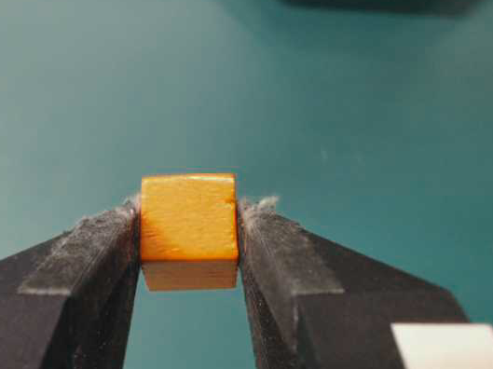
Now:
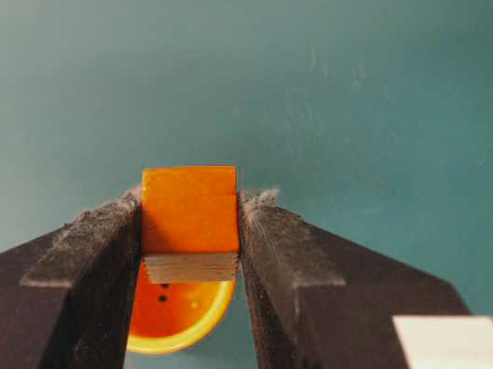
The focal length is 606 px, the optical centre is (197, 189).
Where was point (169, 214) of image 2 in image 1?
moved
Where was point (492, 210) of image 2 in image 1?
out of view
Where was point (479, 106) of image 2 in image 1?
out of view
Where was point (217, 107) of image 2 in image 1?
out of view
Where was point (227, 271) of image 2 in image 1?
moved
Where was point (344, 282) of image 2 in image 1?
on the gripper
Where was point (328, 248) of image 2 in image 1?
on the gripper
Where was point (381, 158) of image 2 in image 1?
out of view
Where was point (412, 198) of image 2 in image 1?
out of view
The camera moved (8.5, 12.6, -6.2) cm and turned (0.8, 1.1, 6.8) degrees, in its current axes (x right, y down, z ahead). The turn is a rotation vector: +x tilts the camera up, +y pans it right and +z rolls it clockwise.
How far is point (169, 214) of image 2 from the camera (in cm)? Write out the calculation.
In image 1: it moved, so can't triangulate
Depth ≈ 14.3 cm
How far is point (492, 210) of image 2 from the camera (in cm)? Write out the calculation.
In image 1: out of view, so can't triangulate
Depth ≈ 29.2 cm
